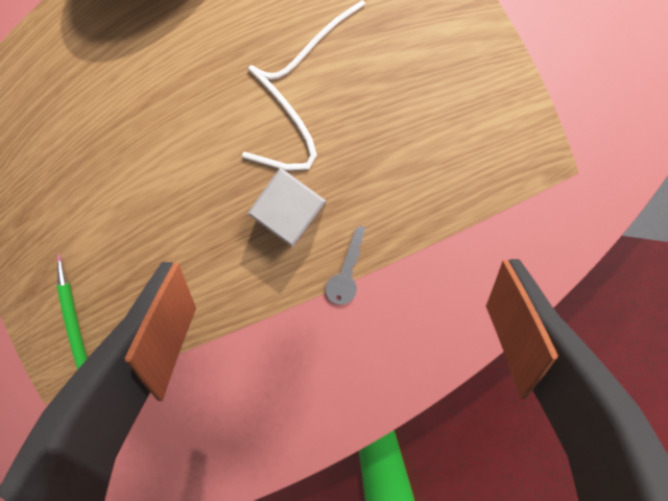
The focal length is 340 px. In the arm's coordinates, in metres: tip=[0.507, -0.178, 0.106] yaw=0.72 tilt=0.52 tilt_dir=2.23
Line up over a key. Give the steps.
Key: at (344, 279)
Where the gripper would land: (333, 241)
Offset right in the image ≈ 0.007 m
Offset up in the image ≈ -0.024 m
Image right, in the arm's axes = (cos(yaw), sin(yaw)) = (cos(0.72), sin(0.72)) = (0.752, 0.659)
Image up, in the arm's axes = (-sin(yaw), cos(yaw)) = (-0.659, 0.752)
Move = offset right × image right + offset up × image up = 0.007 × (0.752, 0.659) + (-0.024) × (-0.659, 0.752) = (0.021, -0.013) m
New position = tip + move = (0.507, -0.178) + (0.021, -0.013) = (0.528, -0.191) m
Distance to move = √(0.021² + (-0.013)²) = 0.025 m
Lined up before the move (within 0.02 m)? 0.025 ≥ 0.02, so no
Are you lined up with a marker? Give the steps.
Marker: at (70, 315)
Where the gripper would land: (333, 241)
Offset right in the image ≈ -0.215 m
Offset up in the image ≈ -0.055 m
Image right, in the arm's axes = (cos(yaw), sin(yaw)) = (cos(0.72), sin(0.72)) = (0.752, 0.659)
Image up, in the arm's axes = (-sin(yaw), cos(yaw)) = (-0.659, 0.752)
Move = offset right × image right + offset up × image up = -0.215 × (0.752, 0.659) + (-0.055) × (-0.659, 0.752) = (-0.125, -0.183) m
New position = tip + move = (0.507, -0.178) + (-0.125, -0.183) = (0.382, -0.361) m
Distance to move = √((-0.125)² + (-0.183)²) = 0.222 m
Lined up (within 0.02 m)? 0.222 ≥ 0.02, so no
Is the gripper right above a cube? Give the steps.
Cube: at (286, 207)
Where the gripper would land: (333, 241)
Offset right in the image ≈ -0.026 m
Offset up in the image ≈ 0.023 m
Image right, in the arm's axes = (cos(yaw), sin(yaw)) = (cos(0.72), sin(0.72)) = (0.752, 0.659)
Image up, in the arm's axes = (-sin(yaw), cos(yaw)) = (-0.659, 0.752)
Move = offset right × image right + offset up × image up = -0.026 × (0.752, 0.659) + 0.023 × (-0.659, 0.752) = (-0.035, 0.000) m
New position = tip + move = (0.507, -0.178) + (-0.035, 0.000) = (0.472, -0.178) m
Distance to move = √((-0.035)² + 0.000²) = 0.035 m
Lined up (within 0.02 m)? 0.035 ≥ 0.02, so no
